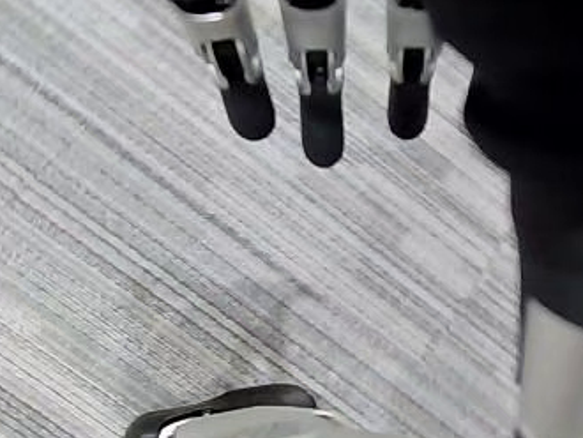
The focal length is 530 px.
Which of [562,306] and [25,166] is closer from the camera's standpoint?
[562,306]

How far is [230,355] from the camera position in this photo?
0.57 m

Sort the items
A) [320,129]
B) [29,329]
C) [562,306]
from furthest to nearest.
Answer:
[29,329] → [320,129] → [562,306]

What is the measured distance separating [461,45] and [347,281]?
557 millimetres

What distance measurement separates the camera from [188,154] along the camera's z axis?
620mm

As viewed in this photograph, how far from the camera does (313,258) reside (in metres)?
0.61

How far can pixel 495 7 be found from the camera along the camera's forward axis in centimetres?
5.3

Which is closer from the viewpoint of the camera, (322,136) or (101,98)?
(322,136)

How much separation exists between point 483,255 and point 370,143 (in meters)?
0.20

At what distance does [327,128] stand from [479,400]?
20.80 inches

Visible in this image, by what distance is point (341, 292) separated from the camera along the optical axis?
1.978 feet

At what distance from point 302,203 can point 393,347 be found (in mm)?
195

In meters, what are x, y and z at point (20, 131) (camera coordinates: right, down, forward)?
(-0.271, -0.087, 0.602)

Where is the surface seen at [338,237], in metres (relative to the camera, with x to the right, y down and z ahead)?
(0.056, 0.022, 0.620)

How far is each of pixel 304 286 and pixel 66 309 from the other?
0.774 feet

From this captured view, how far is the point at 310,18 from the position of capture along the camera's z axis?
0.14 meters

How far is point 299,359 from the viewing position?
0.58 metres

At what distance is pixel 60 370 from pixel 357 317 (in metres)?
0.30

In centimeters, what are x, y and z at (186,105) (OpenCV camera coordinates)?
(-11.4, -12.6, 63.6)

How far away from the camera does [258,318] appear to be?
0.58 metres

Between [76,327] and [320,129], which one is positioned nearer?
[320,129]

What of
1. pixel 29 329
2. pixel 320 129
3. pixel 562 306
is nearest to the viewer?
pixel 562 306

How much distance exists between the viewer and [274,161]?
0.63 meters
